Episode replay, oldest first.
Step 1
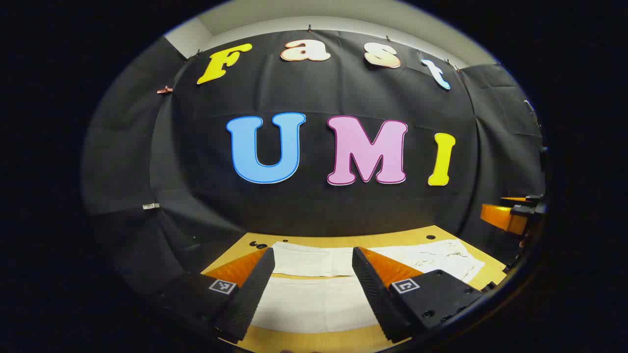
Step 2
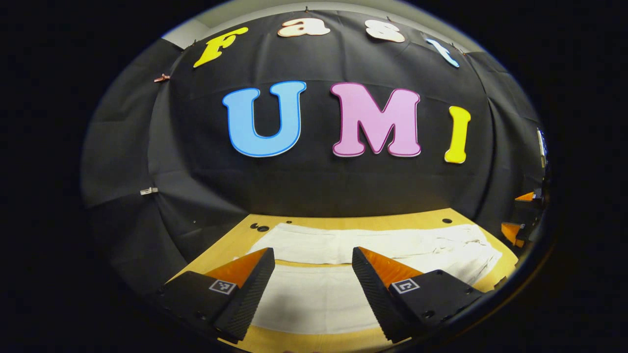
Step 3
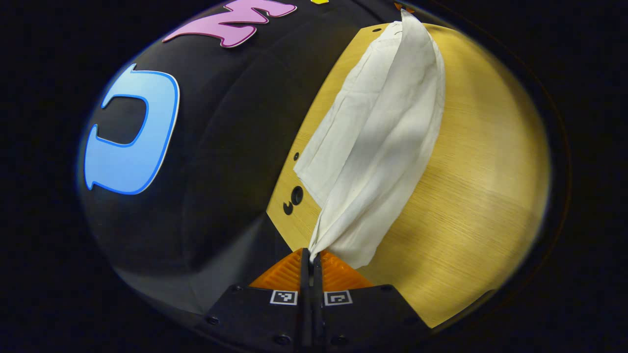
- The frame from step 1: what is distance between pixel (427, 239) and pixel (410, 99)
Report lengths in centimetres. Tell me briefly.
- From pixel (427, 239) to pixel (410, 99) it is 76.6 centimetres.
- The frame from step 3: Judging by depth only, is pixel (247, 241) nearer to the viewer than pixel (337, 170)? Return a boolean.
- false
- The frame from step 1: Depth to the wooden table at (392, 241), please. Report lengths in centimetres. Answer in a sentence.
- The estimated depth of the wooden table at (392, 241) from the camera is 63.0 centimetres.
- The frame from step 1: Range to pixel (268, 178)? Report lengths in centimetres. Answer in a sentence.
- The distance from the camera to pixel (268, 178) comes out to 61.0 centimetres.
